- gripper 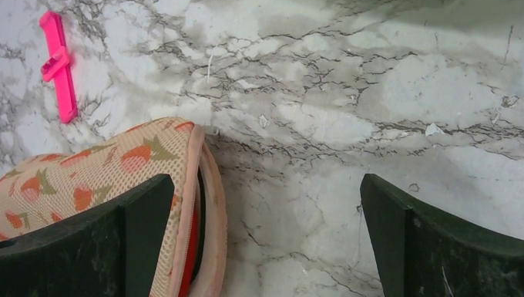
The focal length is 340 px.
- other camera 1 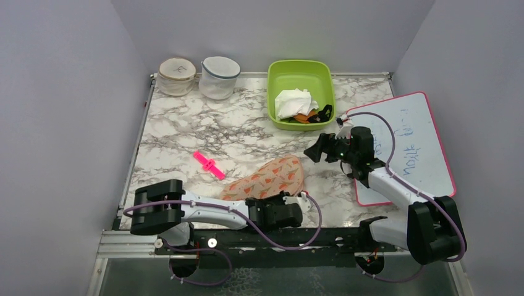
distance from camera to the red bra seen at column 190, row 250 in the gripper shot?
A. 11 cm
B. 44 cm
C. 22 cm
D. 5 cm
C. 22 cm
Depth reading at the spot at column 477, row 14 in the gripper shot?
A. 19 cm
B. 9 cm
A. 19 cm
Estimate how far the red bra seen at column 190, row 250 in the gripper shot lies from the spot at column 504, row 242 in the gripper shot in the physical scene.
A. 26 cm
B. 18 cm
B. 18 cm
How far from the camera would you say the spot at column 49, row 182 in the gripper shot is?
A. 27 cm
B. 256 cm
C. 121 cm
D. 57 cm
A. 27 cm
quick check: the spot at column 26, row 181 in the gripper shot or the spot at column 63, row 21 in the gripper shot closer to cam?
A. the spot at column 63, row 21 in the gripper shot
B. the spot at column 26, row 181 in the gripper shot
B. the spot at column 26, row 181 in the gripper shot
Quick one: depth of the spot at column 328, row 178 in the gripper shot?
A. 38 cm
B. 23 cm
B. 23 cm
